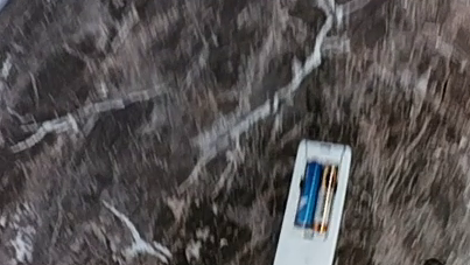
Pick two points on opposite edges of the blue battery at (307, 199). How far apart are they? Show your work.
Actual size ~ 4.3 cm
Edge pixels: (302, 227), (316, 162)
Size in the image = sqrt((316 - 302)**2 + (227 - 162)**2) = 66 px
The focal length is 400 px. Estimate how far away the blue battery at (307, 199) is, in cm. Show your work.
Depth = focal length * actual size / size in the image = 400 * 4.3 / 66 = 26.1 cm
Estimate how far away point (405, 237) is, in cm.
23.5
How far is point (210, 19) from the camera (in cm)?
34.7
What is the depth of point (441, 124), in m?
0.26
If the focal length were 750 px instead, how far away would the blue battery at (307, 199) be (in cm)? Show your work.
Depth = focal length * actual size / size in the image = 750 * 4.3 / 66 = 48.9 cm
